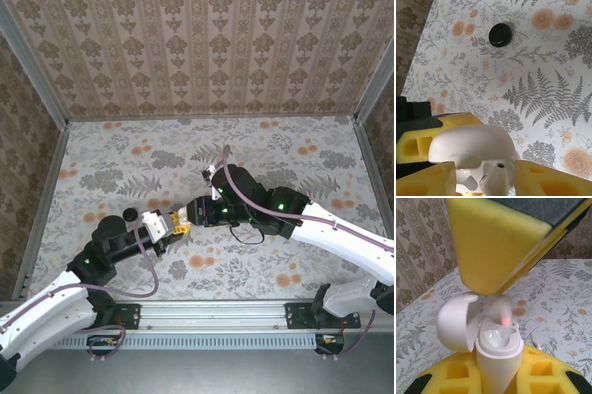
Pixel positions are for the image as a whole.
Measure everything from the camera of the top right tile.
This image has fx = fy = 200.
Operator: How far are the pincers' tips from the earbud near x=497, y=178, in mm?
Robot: approximately 7 mm
